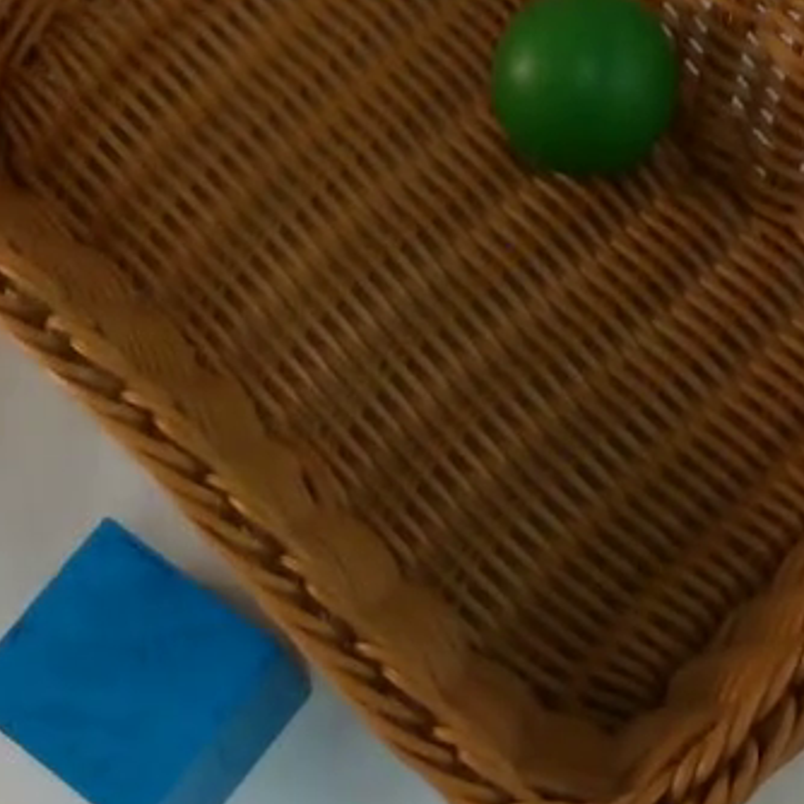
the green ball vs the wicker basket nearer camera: wicker basket
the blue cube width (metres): 0.062
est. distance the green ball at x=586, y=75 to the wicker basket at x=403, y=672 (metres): 0.151
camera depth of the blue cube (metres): 0.306
